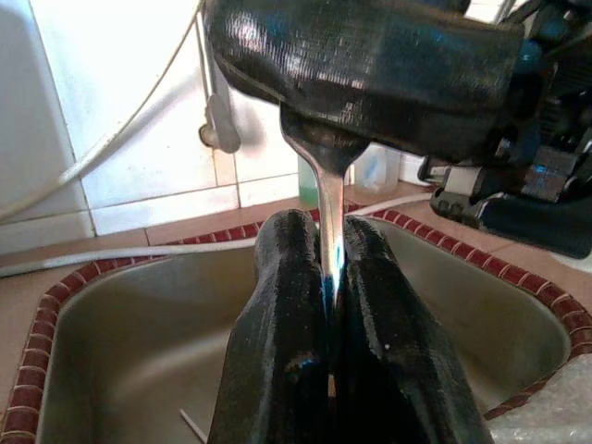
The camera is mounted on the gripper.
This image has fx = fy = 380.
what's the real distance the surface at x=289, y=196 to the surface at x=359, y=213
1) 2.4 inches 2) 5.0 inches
2) 5.0 inches
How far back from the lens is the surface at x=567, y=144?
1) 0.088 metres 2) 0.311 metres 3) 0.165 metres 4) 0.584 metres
1) 0.088 metres
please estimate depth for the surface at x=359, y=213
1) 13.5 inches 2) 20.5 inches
2) 20.5 inches
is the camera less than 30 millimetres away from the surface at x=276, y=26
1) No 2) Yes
1) No
